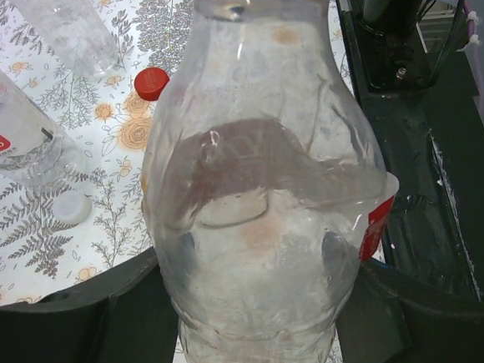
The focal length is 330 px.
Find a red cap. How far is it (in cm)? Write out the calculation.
Location: (151, 80)
Opposite edges: (141, 97), (159, 67)
Size in pixels = √((159 − 141)² + (97 − 67)²) = 35 px
Physical size ≈ 4.1 cm
Distance = focal length × physical size / size in pixels = 330 × 4.1 / 35 = 38.7 cm
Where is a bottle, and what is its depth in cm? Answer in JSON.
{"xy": [268, 187], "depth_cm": 7.7}
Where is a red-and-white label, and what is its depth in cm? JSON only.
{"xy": [379, 215], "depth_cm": 7.7}
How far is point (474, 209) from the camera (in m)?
0.297
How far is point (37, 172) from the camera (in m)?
0.293
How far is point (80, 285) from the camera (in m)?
0.084
